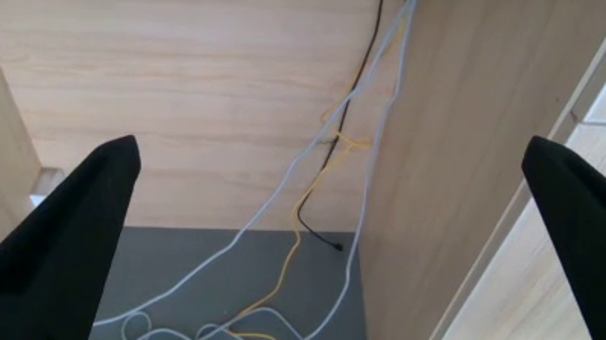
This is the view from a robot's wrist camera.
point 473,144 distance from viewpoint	58.3 centimeters
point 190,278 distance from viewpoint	112.8 centimeters
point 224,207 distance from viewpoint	116.4 centimeters
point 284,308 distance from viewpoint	109.5 centimeters
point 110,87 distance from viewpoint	93.0 centimeters
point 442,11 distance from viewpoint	69.0 centimeters
